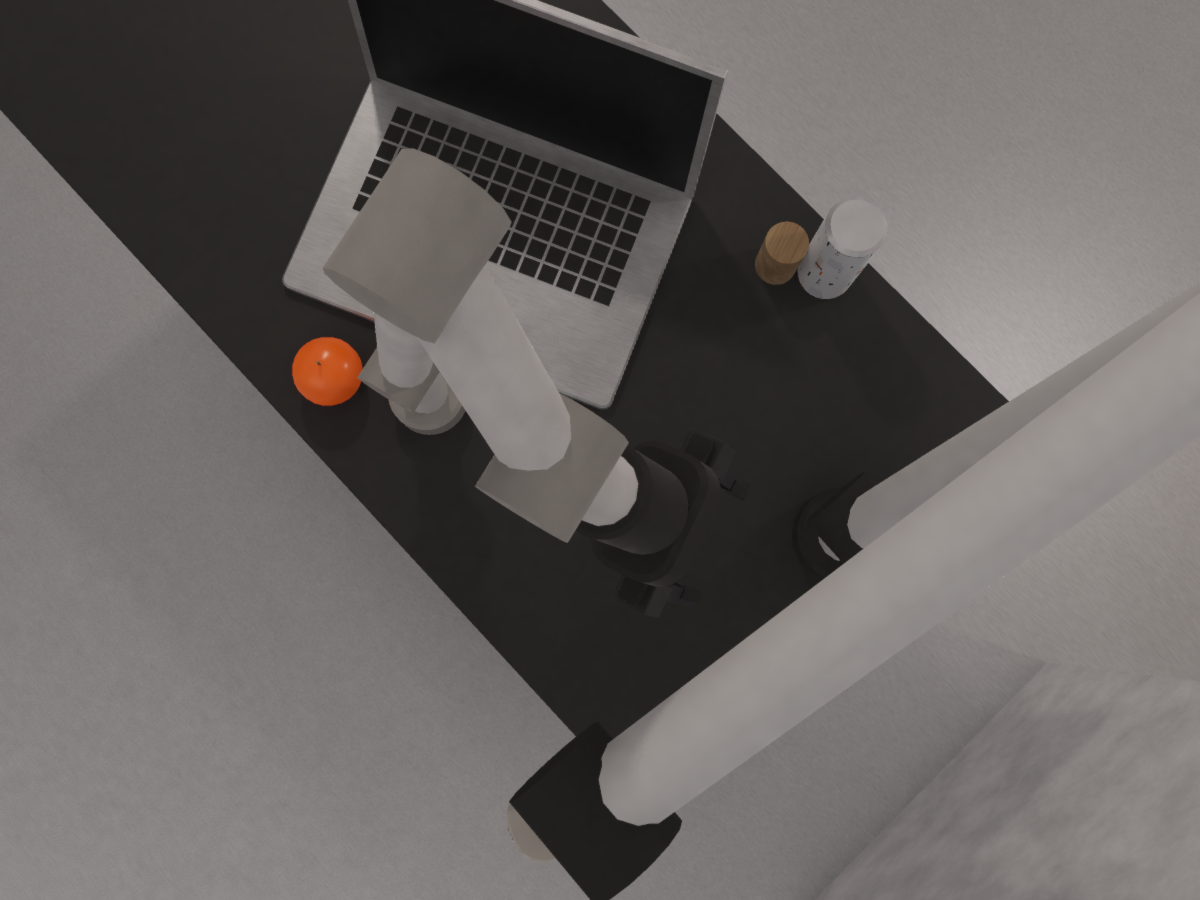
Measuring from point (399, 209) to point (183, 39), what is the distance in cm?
80.5

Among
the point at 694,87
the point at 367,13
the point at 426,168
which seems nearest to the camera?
the point at 426,168

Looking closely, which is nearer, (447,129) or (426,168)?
(426,168)

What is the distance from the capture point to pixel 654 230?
1045 mm

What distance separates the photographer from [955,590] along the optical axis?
50.9 centimetres

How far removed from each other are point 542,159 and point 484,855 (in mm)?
1006

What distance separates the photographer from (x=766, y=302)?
1.048 metres

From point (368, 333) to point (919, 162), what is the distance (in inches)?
41.17

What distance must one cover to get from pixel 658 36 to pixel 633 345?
91.2 centimetres

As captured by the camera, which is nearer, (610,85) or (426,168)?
(426,168)

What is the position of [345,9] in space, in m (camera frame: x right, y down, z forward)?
(-0.253, -0.438, 1.089)

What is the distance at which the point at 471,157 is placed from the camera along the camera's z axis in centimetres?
105.4

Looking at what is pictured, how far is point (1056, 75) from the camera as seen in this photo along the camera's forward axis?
1.740 m

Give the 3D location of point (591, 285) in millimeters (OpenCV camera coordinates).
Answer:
(-8, -156, 1036)

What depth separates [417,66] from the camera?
3.310 ft

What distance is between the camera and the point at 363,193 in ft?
3.442

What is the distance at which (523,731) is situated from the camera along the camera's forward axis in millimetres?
1591

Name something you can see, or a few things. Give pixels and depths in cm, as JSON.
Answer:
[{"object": "laptop", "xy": [544, 151], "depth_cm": 105.6}, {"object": "cylinder", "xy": [781, 253], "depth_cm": 98.8}]
